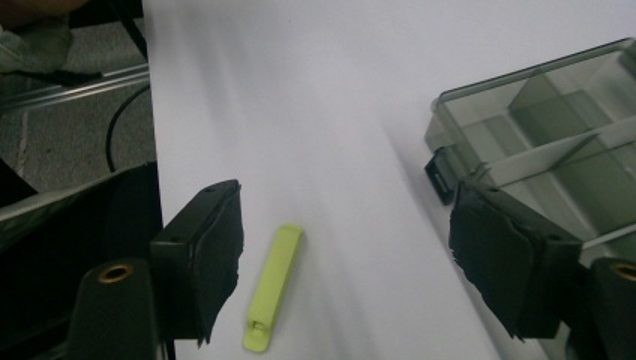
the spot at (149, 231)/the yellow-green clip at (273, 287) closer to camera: The yellow-green clip at (273, 287)
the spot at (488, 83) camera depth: 18.6 cm
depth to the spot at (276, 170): 21.2 cm
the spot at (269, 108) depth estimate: 23.4 cm
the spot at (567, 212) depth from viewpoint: 19.0 cm
